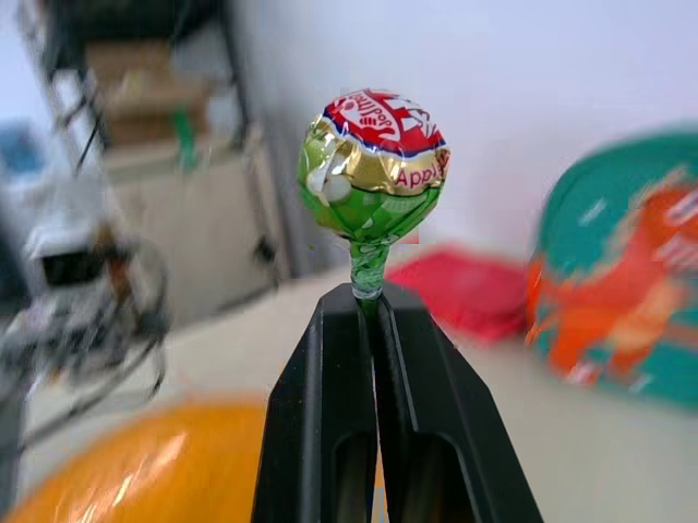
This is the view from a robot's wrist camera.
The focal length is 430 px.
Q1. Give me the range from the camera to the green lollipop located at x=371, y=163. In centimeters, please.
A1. 7.2 centimeters

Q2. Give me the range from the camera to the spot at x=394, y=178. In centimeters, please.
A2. 7.3 centimeters

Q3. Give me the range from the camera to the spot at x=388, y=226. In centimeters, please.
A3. 7.6 centimeters

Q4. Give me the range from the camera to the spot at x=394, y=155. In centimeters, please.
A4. 7.3 centimeters

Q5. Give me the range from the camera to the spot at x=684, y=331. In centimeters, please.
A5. 39.1 centimeters

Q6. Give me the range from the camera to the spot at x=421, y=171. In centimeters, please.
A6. 7.4 centimeters

